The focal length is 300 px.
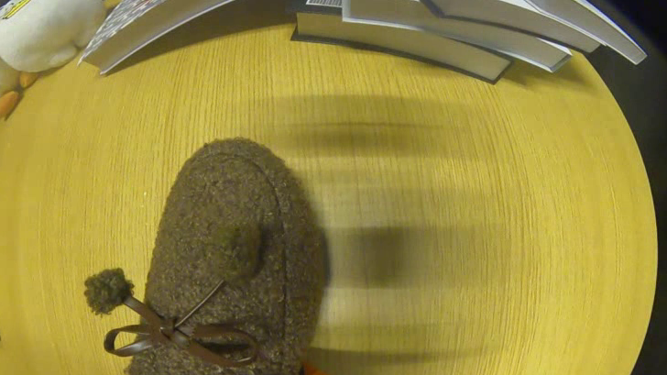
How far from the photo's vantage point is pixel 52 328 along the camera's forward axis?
6.20 inches

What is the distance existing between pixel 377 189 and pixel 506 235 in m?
0.097

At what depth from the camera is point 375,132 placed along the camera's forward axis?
199 millimetres

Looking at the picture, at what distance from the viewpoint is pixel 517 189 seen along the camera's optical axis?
0.189m

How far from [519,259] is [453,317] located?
0.067 m

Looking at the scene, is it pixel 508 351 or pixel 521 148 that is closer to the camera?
pixel 508 351

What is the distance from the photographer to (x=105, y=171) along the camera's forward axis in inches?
7.68

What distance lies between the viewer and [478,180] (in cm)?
19.1

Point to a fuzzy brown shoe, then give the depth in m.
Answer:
(232, 275), 0.104 m

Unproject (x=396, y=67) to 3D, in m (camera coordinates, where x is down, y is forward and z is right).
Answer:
(-0.108, 0.213, 0.051)

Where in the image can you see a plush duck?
(26, 36)

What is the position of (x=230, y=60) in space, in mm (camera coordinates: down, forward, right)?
(-124, 218, -77)

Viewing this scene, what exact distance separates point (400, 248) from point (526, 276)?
0.329 ft

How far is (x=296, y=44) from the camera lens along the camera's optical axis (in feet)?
0.723

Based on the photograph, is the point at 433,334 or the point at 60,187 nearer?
the point at 433,334

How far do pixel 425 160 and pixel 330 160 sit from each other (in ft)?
0.205

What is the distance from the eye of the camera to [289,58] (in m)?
0.216

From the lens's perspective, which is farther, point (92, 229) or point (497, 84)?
point (497, 84)

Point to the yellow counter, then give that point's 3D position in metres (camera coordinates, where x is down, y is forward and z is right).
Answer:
(470, 210), at (0.013, 0.185, 0.091)

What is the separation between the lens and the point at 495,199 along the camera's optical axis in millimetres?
187
